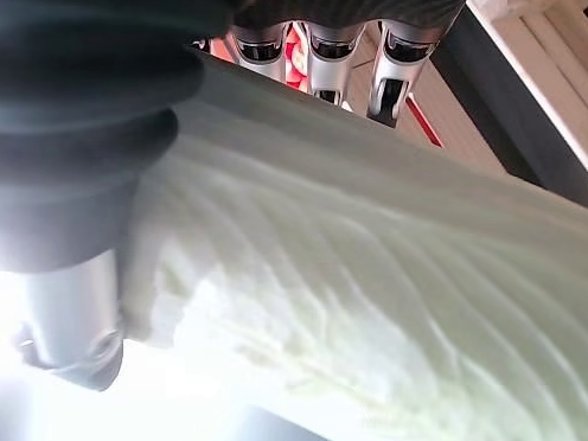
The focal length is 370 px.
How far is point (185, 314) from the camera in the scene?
101 millimetres

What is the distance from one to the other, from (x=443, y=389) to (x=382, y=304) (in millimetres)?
26

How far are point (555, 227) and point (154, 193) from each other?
0.344 feet

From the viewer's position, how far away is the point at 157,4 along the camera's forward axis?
0.055 meters

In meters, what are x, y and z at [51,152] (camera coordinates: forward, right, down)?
(0.062, -0.039, -0.011)

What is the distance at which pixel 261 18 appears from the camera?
0.098 m

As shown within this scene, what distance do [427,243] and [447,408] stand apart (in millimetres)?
41

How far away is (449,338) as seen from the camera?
91mm

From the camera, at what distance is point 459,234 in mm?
96

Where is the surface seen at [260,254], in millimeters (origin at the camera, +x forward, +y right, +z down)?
(95, -9, 9)

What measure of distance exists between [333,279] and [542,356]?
53 millimetres

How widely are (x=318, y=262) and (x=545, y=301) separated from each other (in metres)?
0.057

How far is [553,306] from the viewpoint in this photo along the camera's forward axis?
0.091 m

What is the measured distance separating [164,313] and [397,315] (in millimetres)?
62

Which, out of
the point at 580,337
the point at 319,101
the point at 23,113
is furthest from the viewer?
the point at 319,101

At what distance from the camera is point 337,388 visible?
97mm

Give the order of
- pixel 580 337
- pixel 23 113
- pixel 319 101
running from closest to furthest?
pixel 23 113 → pixel 580 337 → pixel 319 101

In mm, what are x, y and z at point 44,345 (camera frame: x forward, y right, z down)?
(90, -60, 30)

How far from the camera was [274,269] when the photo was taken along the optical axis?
0.094 meters

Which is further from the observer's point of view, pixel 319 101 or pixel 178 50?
pixel 319 101

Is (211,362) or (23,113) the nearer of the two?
(23,113)

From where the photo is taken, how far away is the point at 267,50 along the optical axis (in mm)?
134
